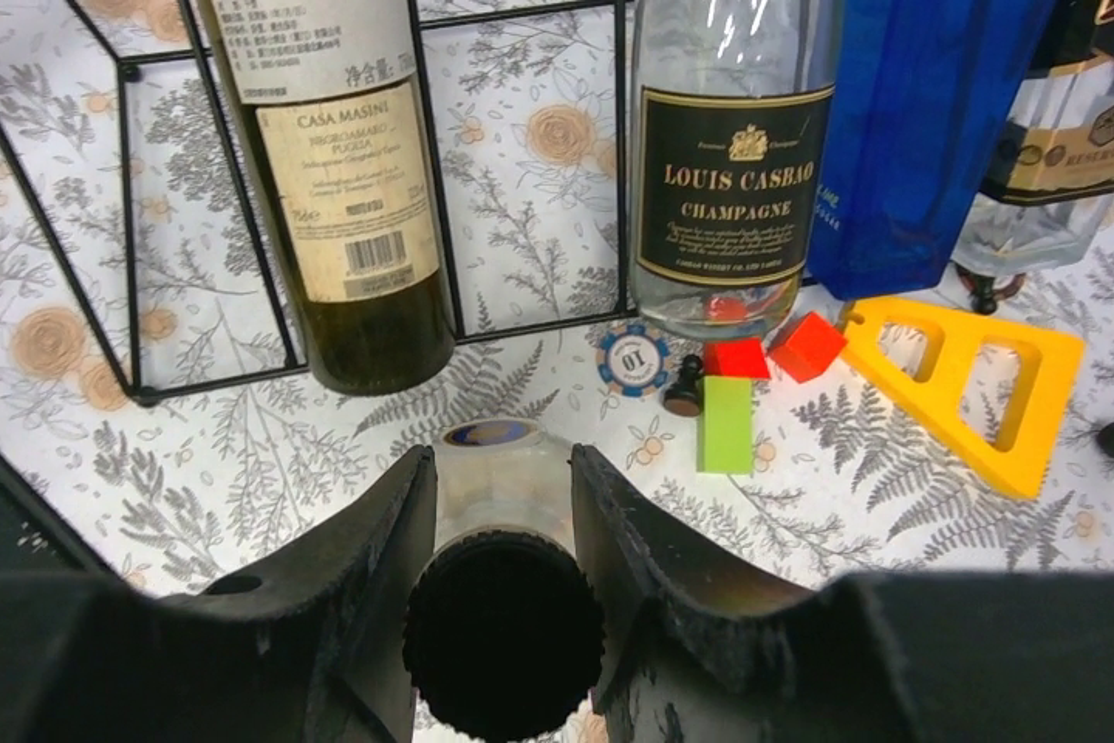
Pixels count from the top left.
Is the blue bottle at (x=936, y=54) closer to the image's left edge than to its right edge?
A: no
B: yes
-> A
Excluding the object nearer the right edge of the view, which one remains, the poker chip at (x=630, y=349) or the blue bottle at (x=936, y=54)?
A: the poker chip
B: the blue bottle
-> A
